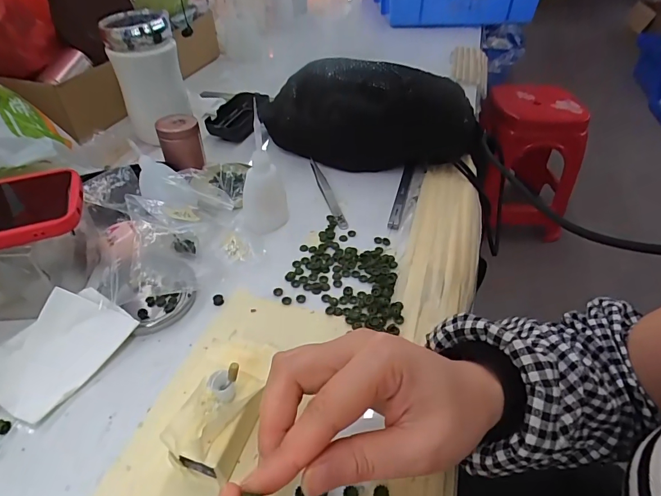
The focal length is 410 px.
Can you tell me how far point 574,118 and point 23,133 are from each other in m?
1.516

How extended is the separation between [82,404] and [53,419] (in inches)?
0.71

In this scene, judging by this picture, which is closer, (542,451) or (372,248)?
(542,451)

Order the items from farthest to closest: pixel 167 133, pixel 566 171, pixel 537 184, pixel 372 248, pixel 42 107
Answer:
pixel 537 184 → pixel 566 171 → pixel 42 107 → pixel 167 133 → pixel 372 248

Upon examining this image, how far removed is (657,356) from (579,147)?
130.9 cm

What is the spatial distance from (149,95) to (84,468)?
1.336 ft

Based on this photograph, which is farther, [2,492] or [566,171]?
[566,171]

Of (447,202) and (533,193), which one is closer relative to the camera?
(447,202)

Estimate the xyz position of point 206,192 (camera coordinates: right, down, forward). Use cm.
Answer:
(-12.5, -5.6, 40.9)

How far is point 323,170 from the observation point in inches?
19.39

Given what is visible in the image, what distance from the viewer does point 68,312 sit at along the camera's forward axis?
305 mm

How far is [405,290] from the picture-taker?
34.9 cm

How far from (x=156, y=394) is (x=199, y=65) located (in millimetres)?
760

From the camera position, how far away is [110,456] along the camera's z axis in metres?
0.252

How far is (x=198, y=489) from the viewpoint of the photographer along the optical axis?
0.239 metres

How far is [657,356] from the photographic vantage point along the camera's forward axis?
29.8cm

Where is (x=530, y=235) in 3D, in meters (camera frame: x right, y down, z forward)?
(0.776, -0.047, 1.576)

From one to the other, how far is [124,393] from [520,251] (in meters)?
1.594

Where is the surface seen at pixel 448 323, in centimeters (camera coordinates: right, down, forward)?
(8.2, 5.2, 28.3)

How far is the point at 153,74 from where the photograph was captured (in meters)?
0.480

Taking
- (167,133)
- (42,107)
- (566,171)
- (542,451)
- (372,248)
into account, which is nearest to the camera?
(542,451)

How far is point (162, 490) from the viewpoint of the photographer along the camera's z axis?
0.239 m

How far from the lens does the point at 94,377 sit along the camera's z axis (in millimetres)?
288
